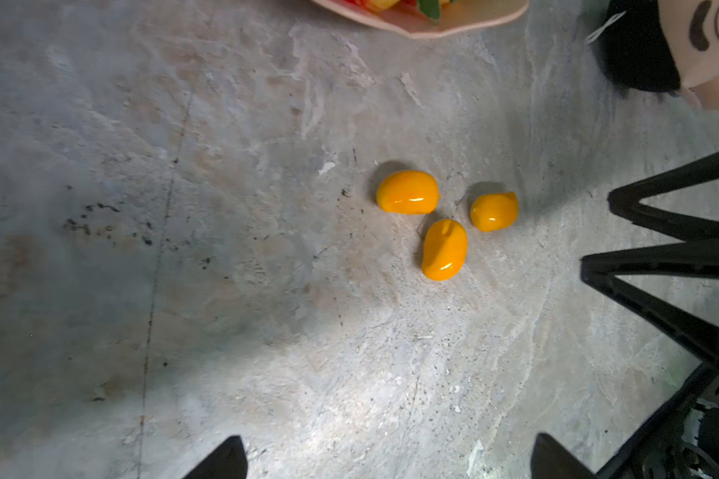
Should a rope on the plush doll at (681, 33) be pulled rightwards to centre it in the frame?
No
Suppose the picture is mirrored left-to-right. Is the plush doll at (681, 33) then to the right or left of the small yellow-orange oval fruit at (407, 191)?
Left
Sliding the camera sideways to get the fruit bowl at (492, 2) out of the shot quickest, which way should it move, right or left?
Left
If the fruit bowl at (492, 2) were pushed a little toward the right edge of the frame, would it get farther from the centre?
Yes
